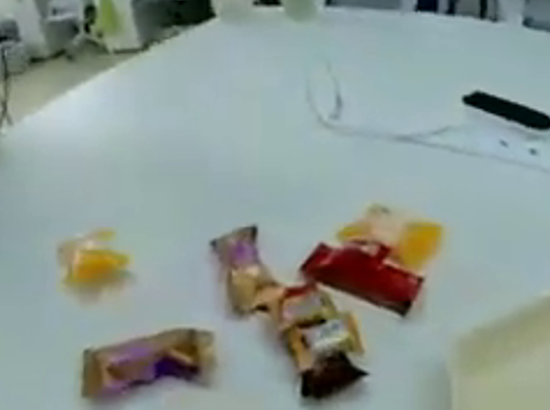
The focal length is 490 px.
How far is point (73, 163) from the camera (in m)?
0.56
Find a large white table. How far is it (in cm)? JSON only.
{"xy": [149, 137], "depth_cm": 57.4}
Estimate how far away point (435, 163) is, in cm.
42.6
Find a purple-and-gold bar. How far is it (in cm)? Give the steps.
Pixel: (149, 360)
Edges: (83, 376), (212, 349)
Apparent size = √((212 − 83)² + (376 − 349)²) = 132 px
True size ≈ 8.0 cm
Depth = focal length × true size ÷ apparent size = 490 × 8.0 ÷ 132 = 29.7 cm
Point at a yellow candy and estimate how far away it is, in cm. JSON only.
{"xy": [93, 260], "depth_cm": 36.3}
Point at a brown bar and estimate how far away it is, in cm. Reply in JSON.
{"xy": [249, 269], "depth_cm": 33.1}
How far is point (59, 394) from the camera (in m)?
0.29
